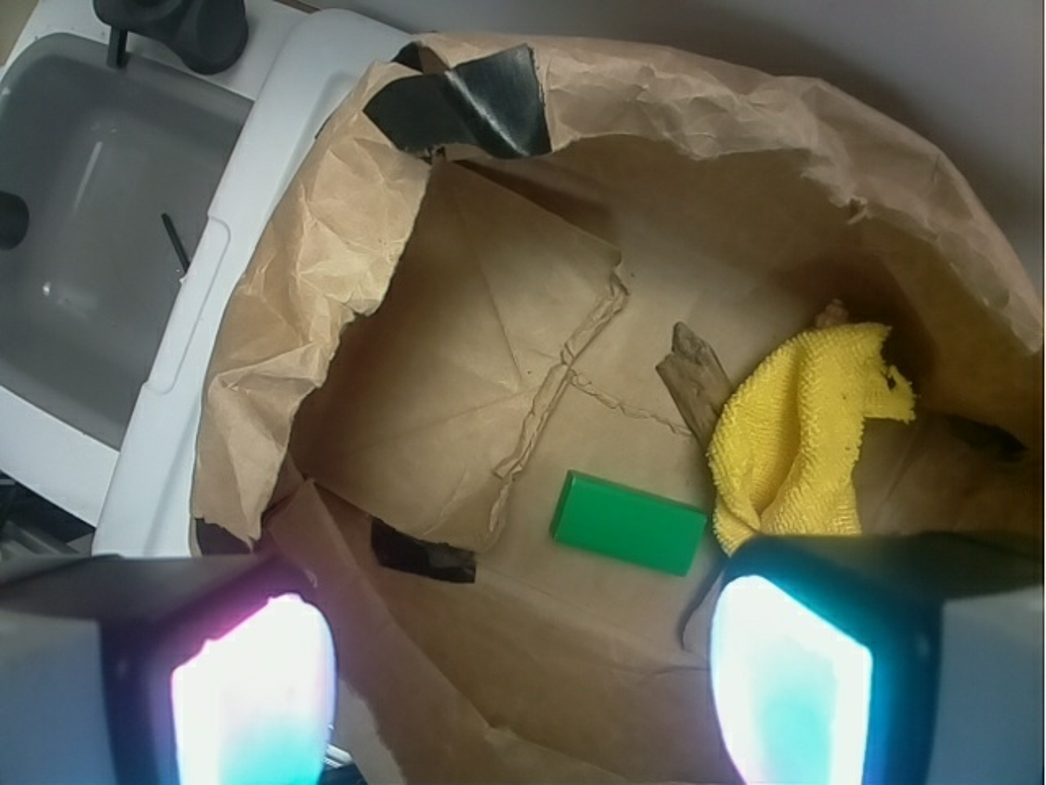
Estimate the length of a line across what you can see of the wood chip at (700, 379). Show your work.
Real span ≈ 2.3 cm
Opposite edges: (671, 395), (722, 368)
Span in pixels = √((722 − 671)² + (395 − 368)²) = 58 px
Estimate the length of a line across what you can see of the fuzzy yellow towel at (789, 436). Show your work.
Real span ≈ 7.7 cm
Opposite edges: (708, 449), (916, 417)
Span in pixels = √((916 − 708)² + (449 − 417)²) = 210 px
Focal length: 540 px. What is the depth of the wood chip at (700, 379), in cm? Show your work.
Depth = focal length × real span / span in pixels = 540 × 2.3 / 58 = 21.4 cm
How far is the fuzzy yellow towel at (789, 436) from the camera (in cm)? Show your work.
Depth = focal length × real span / span in pixels = 540 × 7.7 / 210 = 19.8 cm
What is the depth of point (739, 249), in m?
0.22
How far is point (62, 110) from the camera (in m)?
0.29
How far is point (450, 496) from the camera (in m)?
0.24
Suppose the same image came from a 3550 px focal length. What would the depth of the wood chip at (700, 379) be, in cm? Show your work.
Depth = focal length × real span / span in pixels = 3550 × 2.3 / 58 = 140.8 cm
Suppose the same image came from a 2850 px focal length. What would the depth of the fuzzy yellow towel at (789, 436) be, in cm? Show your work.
Depth = focal length × real span / span in pixels = 2850 × 7.7 / 210 = 104.5 cm
